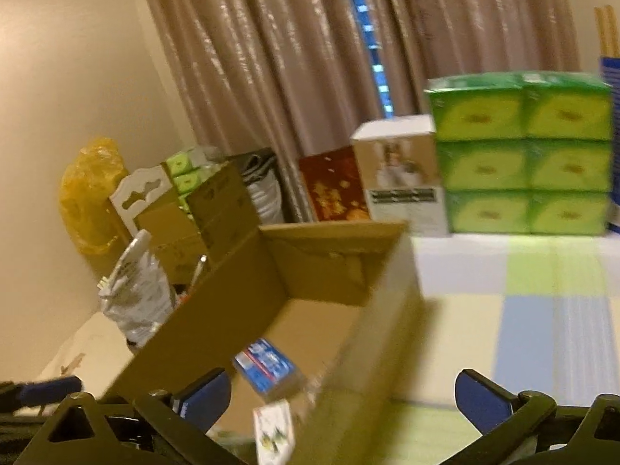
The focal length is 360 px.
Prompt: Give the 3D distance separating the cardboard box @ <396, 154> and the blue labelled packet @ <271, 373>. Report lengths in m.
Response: 0.358 m.

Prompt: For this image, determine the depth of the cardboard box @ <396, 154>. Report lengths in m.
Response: 0.511 m.

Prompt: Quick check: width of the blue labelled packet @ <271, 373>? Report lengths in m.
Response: 0.052 m.

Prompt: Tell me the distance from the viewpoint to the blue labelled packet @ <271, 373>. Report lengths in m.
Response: 0.385 m.

